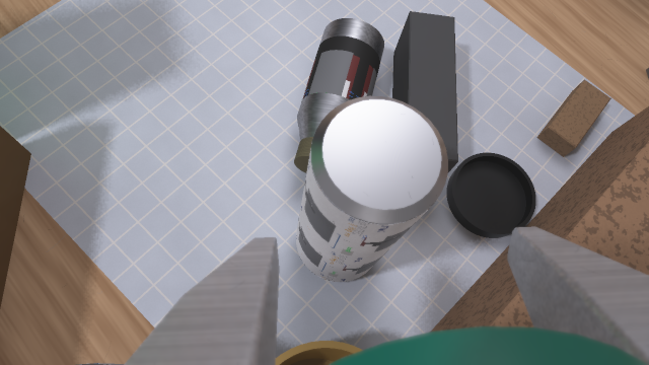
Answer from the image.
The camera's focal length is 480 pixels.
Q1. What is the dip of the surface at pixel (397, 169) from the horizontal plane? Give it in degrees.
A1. 0 deg.

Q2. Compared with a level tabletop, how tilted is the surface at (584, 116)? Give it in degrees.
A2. 0 deg.

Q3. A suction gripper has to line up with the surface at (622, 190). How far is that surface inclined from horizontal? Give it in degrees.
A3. 0 deg.

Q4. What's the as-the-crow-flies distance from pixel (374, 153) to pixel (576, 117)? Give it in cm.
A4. 22.3 cm.

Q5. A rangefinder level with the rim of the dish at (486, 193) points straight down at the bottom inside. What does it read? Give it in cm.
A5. 0.8 cm.

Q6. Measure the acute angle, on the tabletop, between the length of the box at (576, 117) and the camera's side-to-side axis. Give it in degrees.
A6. 50 deg.

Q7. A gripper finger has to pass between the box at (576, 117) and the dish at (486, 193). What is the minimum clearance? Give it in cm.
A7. 3.5 cm.

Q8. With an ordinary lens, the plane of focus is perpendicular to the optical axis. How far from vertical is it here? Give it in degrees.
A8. 68 deg.

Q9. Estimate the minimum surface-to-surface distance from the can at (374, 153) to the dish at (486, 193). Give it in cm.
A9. 5.2 cm.

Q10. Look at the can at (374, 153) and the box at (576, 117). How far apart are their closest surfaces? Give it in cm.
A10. 13.7 cm.

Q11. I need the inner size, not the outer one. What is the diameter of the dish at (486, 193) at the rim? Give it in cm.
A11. 5.2 cm.

